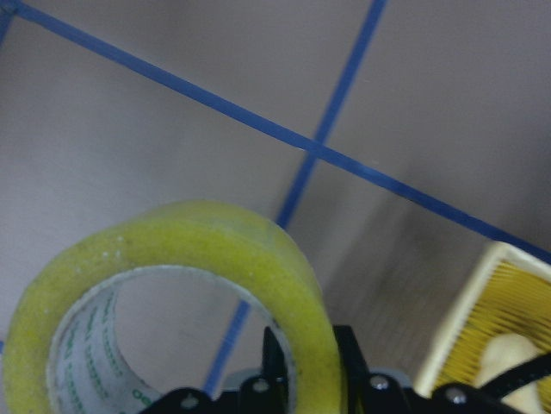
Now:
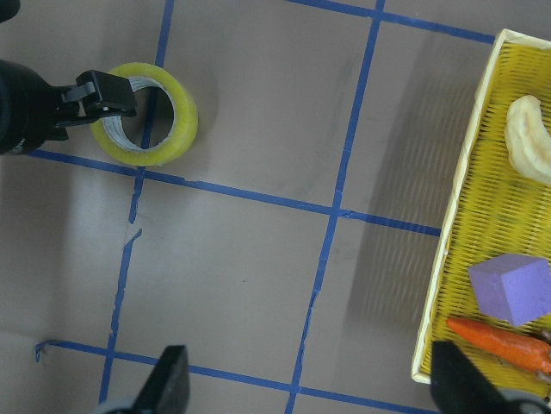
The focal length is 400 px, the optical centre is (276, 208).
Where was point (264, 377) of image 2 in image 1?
out of view
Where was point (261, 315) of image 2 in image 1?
out of view
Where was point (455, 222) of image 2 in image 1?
out of view
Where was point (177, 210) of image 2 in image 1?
out of view
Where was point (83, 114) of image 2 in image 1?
moved
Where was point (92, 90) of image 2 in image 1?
moved
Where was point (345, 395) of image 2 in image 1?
out of view
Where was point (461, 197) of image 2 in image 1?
out of view
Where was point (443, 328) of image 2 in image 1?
out of view
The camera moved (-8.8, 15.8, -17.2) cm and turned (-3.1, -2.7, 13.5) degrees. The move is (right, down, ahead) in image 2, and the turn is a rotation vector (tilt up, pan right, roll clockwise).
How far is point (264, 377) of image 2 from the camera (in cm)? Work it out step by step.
In image 1: out of view, so can't triangulate
Estimated depth ≈ 51.4 cm
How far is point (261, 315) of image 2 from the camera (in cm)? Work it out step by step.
In image 1: out of view, so can't triangulate
Estimated depth ≈ 50.5 cm
